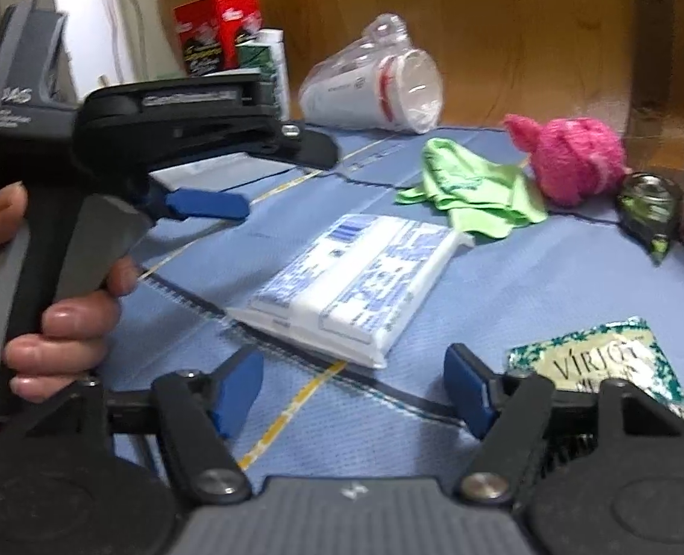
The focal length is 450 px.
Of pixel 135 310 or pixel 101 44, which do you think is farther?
pixel 101 44

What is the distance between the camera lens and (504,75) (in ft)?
1.443

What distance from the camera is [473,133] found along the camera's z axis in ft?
1.345

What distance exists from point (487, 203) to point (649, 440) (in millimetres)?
216

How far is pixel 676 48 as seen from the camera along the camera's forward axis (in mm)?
293

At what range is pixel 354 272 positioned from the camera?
205mm

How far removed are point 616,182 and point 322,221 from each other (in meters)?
0.194

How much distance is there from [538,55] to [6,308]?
19.82 inches

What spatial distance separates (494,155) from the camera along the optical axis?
351mm

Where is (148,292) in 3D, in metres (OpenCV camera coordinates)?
(-0.114, 0.010, 0.248)

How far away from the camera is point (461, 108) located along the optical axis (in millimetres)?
464

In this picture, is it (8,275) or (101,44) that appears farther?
(101,44)

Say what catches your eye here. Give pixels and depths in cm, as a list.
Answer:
- blue mat (574, 282): 19.6 cm

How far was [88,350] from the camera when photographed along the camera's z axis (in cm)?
17.6

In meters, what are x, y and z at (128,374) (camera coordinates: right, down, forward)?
(-0.101, 0.047, 0.192)

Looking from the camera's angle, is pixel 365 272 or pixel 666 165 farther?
pixel 666 165

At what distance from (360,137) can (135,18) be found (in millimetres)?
606

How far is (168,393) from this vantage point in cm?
8.6
